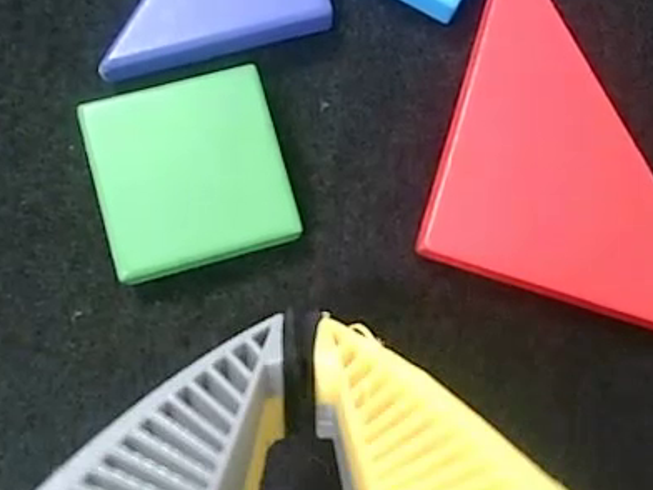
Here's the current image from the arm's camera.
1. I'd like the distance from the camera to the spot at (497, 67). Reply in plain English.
The spot at (497, 67) appears at a camera distance of 0.166 metres.
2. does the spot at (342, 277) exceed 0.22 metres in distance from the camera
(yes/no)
no
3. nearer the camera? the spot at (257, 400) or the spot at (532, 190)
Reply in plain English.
Depth-wise, of the spot at (257, 400) and the spot at (532, 190), the nearer is the spot at (257, 400).
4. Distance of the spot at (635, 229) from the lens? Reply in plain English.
Measured from the camera, the spot at (635, 229) is 0.158 metres away.
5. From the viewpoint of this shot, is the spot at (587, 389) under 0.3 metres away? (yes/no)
yes
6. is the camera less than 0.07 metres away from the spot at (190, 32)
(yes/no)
no
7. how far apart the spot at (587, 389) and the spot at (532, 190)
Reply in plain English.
The spot at (532, 190) lies at a distance from the spot at (587, 389) of about 0.044 metres.
